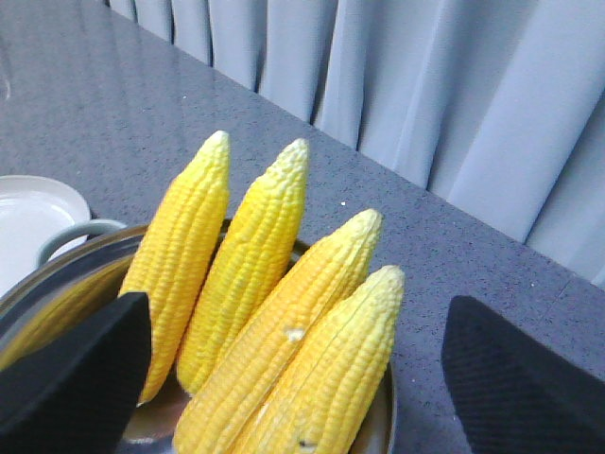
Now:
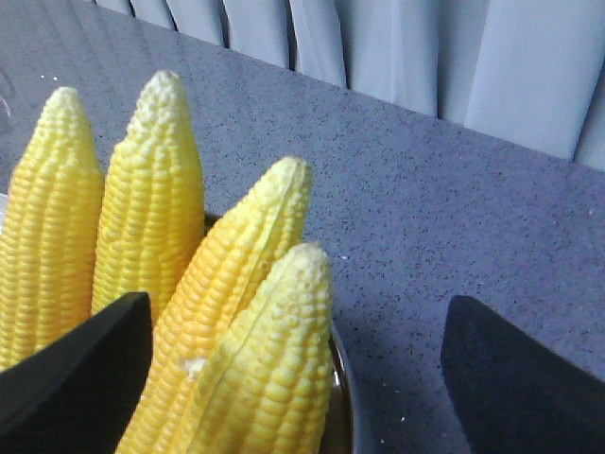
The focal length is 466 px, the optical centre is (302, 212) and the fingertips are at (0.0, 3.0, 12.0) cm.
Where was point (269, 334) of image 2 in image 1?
[368, 314]
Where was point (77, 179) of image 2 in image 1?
[219, 195]
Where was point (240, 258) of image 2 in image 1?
[335, 268]
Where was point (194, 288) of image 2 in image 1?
[300, 283]
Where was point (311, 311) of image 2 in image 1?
[393, 305]
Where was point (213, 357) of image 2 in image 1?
[326, 325]
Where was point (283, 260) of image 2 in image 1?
[378, 273]
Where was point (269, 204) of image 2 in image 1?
[357, 237]
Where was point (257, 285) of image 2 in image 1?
[343, 288]
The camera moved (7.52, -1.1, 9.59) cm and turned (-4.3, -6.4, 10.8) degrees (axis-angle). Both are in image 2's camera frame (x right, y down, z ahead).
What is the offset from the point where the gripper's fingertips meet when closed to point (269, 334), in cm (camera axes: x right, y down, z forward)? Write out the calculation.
Same point in image 1: (368, 314)
Lens distortion: small
With the camera's turn undone = (368, 314) rotated by (4.3, 6.4, -10.8) degrees = (436, 261)
Parallax in x = 436 - 269 = 167 px
Pixels from centre = 436 - 302 = 134 px
Depth = (focal length · move right - pixels from centre · move ahead) / parallax = (466 · 7.52 - 134 · 9.59) / 167 = (3504.32 - 1285.06) / 167 = 2219.26 / 167 = 13.3 cm
Right of the camera = (x - centre x) · depth / focal length = (269 - 302) · 13.3 / 466 = -0.9 cm
Down from the camera = (y - centre y) · depth / focal length = (334 - 212) · 13.3 / 466 = 3.5 cm
From the fingertips = (right, down, depth) - fingertips = (-0.9, 3.5, 13.3) - (0.0, 3.0, 12.0) = (-0.9, 0.5, 1.3) cm
Between the fingers? maybe
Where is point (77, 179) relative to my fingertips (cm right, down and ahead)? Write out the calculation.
Same point in image 1: (219, 195)
Lens distortion: small
With the camera's turn undone = (219, 195) rotated by (4.3, 6.4, -10.8) degrees = (266, 171)
Parallax in x = 266 - 77 = 189 px
Pixels from centre = 266 - 302 = -36 px
Depth = (focal length · move right - pixels from centre · move ahead) / parallax = (466 · 7.52 - (-36) · 9.59) / 189 = (3504.32 - (-345.24)) / 189 = 3849.56 / 189 = 20.4 cm
Right of the camera = (x - centre x) · depth / focal length = (77 - 302) · 20.4 / 466 = -9.8 cm
Down from the camera = (y - centre y) · depth / focal length = (179 - 212) · 20.4 / 466 = -1.4 cm
From the fingertips = (right, down, depth) - fingertips = (-9.8, -1.4, 20.4) - (0.0, 3.0, 12.0) = (-9.8, -4.4, 8.4) cm
Between the fingers? no
